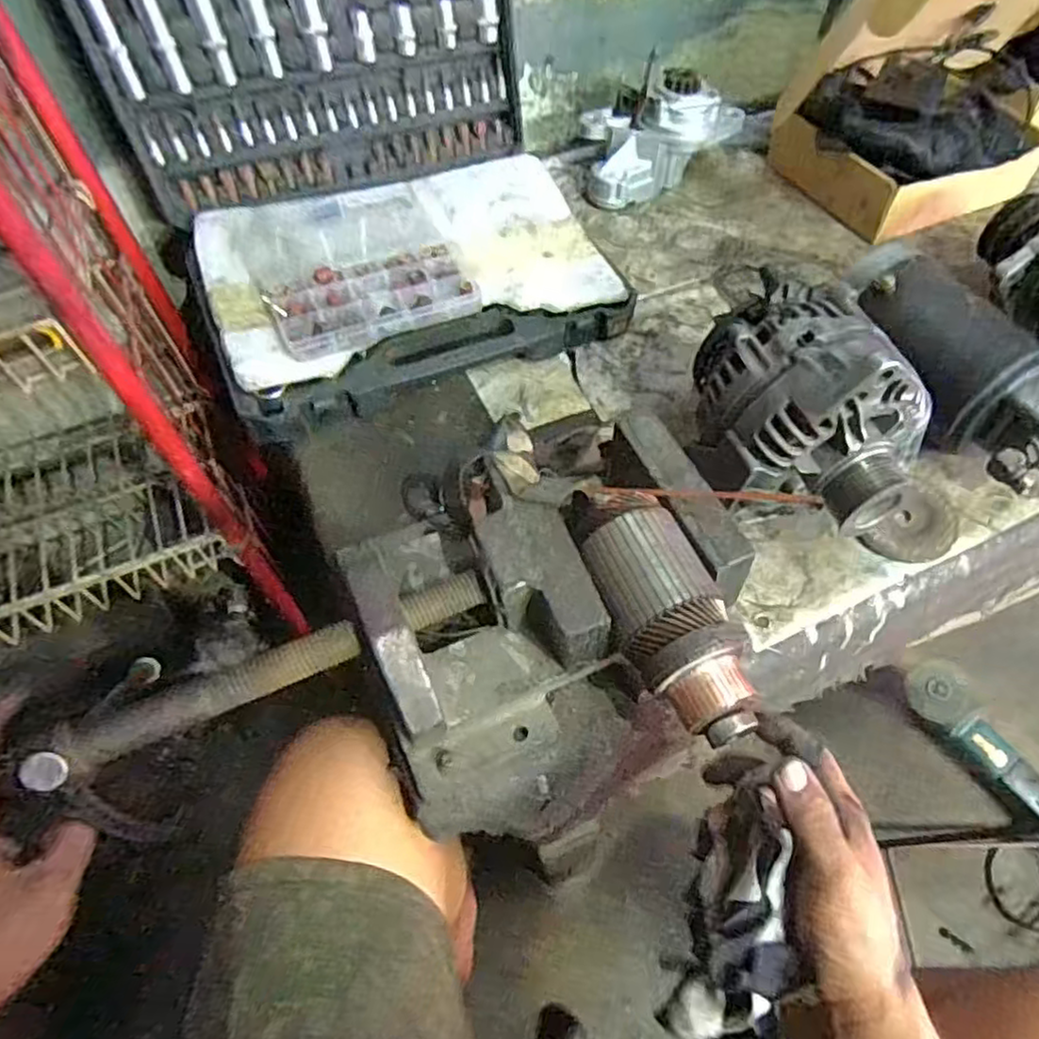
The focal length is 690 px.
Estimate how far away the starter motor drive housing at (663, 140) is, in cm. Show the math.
Edge pixels: (582, 193), (719, 94)
Real span ≈ 20.1 cm
Span in the image = √((719 - 582)² + (193 - 94)²) = 169 px
Depth = focal length × real span / span in the image = 690 × 20.1 / 169 = 82.1 cm
